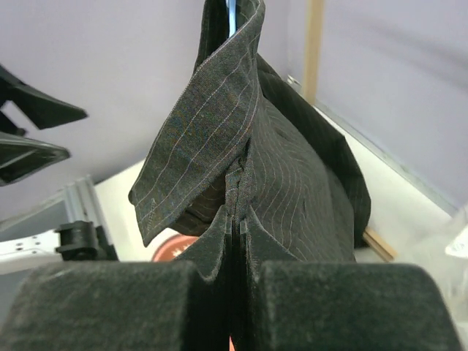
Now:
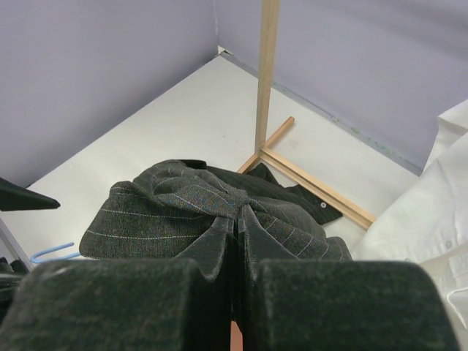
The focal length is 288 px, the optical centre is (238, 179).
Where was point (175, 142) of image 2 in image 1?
hidden
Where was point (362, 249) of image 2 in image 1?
hidden
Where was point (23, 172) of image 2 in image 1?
[116, 161]
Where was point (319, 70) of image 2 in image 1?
[373, 107]
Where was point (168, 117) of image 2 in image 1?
hidden
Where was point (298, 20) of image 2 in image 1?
[358, 61]
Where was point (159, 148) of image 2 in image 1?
hidden
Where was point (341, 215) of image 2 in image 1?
[367, 245]
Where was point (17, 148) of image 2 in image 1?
[116, 143]
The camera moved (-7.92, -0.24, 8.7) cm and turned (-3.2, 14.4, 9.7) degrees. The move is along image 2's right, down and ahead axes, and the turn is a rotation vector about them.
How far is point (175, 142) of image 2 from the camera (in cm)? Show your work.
Match in image 1: hidden, so can't triangulate
Depth by eye ≈ 71.3 cm
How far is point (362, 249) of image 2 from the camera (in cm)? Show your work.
Match in image 1: hidden, so can't triangulate
Depth by eye ≈ 54.0 cm
